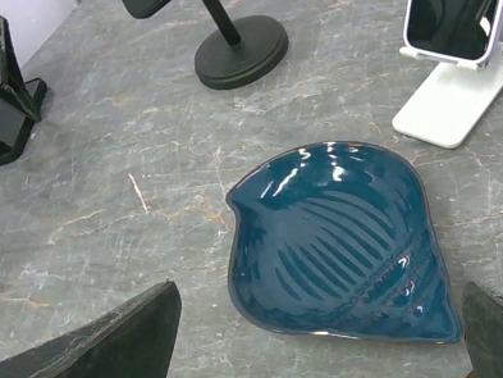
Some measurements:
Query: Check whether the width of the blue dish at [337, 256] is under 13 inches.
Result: Yes
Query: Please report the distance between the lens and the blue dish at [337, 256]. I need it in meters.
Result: 0.367 meters, roughly.
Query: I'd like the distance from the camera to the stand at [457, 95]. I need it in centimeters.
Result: That's 42.5 centimeters.
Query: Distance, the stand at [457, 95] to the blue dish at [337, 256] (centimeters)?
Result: Approximately 17.9 centimeters.
